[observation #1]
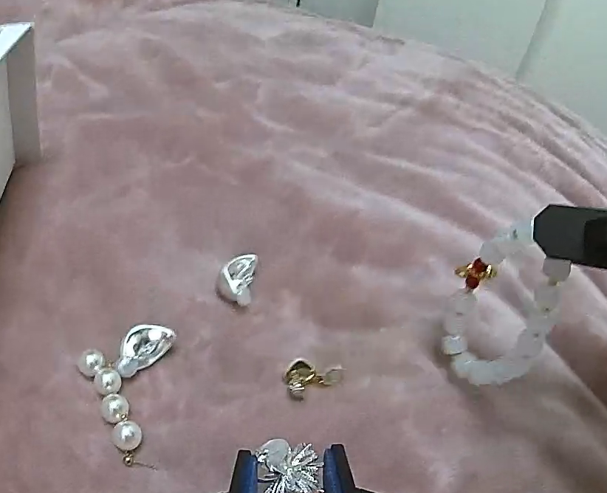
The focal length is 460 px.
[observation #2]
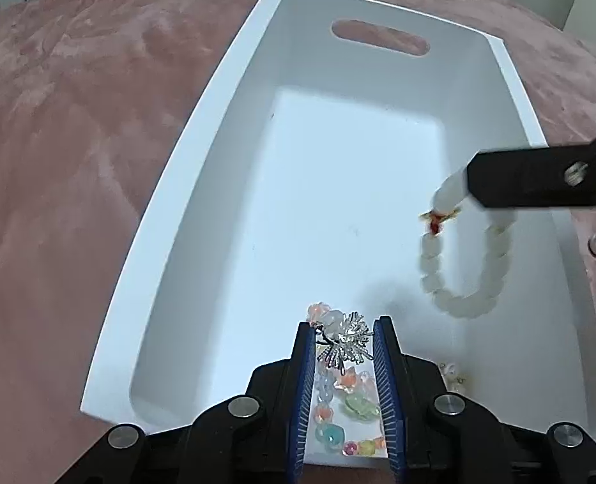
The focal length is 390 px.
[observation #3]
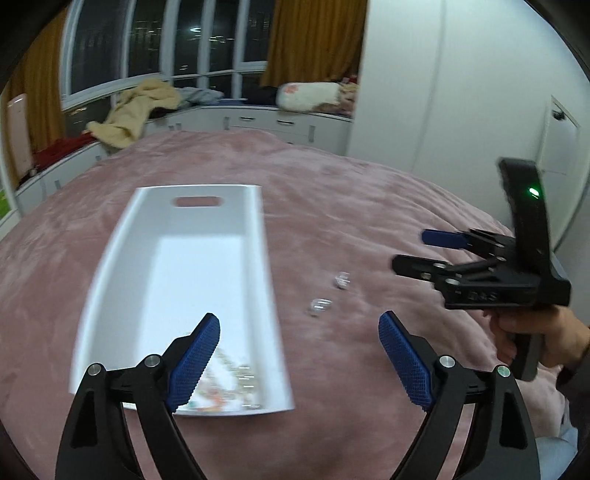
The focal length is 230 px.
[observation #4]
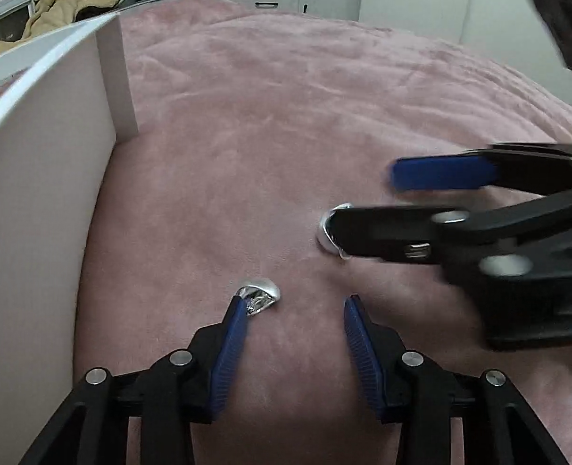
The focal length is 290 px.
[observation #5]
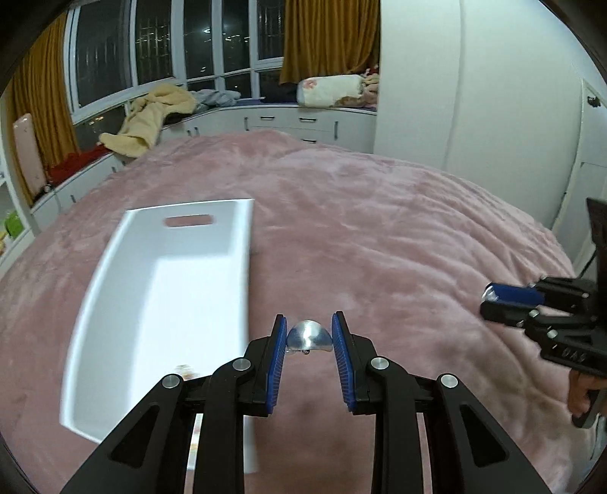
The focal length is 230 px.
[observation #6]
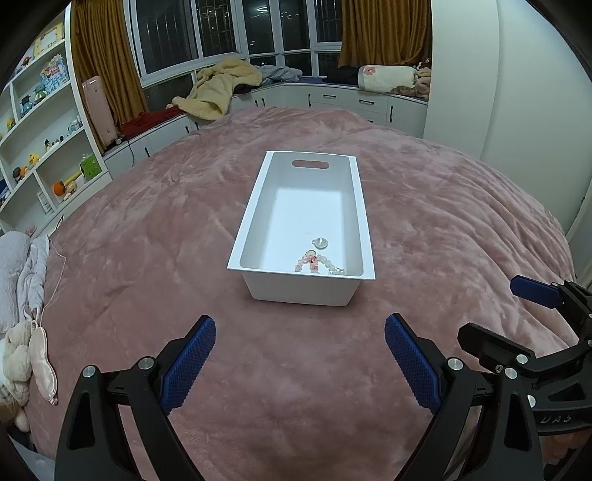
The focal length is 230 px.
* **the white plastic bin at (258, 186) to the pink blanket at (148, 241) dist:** 28.3 centimetres
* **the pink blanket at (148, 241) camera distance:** 42.4 centimetres
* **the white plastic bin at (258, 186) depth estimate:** 36.8 centimetres
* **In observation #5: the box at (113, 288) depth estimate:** 20.4 centimetres
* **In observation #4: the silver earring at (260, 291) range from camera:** 12.0 centimetres
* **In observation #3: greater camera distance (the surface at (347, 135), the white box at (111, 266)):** the surface at (347, 135)
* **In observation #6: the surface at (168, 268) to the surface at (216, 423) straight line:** 29.3 centimetres
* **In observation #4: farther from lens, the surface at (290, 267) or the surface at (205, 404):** the surface at (290, 267)
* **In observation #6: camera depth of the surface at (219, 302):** 34.7 centimetres
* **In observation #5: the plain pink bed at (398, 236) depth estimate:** 38.3 centimetres
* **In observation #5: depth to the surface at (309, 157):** 62.1 centimetres
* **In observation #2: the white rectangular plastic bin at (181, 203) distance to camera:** 13.6 centimetres
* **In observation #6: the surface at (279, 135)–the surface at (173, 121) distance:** 117.6 centimetres
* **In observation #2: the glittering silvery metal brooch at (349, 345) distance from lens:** 21.1 centimetres
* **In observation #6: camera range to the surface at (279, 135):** 64.9 centimetres
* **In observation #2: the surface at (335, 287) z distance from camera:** 23.4 centimetres
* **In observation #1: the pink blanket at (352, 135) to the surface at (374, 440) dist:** 24.6 centimetres
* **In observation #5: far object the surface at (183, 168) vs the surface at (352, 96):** the surface at (352, 96)
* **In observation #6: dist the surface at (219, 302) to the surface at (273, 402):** 17.7 centimetres
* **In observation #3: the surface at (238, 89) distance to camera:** 196.8 centimetres
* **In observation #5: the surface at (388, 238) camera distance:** 38.0 centimetres
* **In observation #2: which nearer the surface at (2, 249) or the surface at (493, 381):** the surface at (493, 381)
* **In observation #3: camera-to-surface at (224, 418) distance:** 18.2 centimetres
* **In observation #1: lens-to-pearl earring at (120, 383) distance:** 16.6 centimetres
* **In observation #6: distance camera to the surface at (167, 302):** 34.3 centimetres
